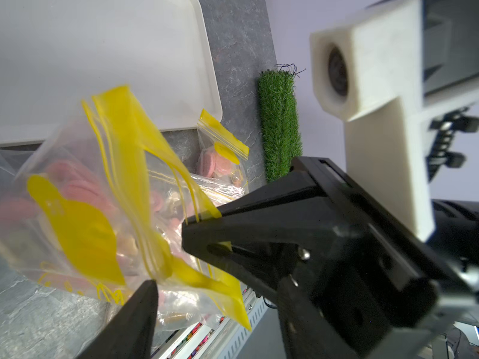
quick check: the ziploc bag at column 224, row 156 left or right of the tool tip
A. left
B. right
B. right
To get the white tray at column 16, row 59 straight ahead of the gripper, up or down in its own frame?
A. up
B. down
A. up
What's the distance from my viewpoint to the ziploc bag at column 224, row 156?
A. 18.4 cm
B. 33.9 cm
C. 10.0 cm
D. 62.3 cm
B. 33.9 cm
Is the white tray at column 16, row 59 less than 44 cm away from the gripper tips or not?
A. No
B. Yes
B. Yes
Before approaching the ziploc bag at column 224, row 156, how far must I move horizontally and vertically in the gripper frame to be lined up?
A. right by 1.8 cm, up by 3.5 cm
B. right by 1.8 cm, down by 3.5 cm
B. right by 1.8 cm, down by 3.5 cm
